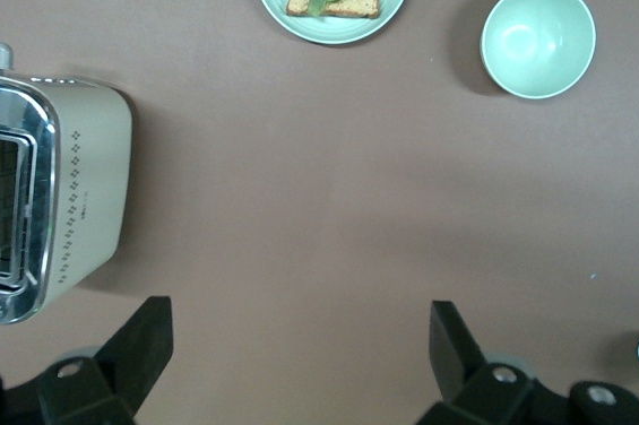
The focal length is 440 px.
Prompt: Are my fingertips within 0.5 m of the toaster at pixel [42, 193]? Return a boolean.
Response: True

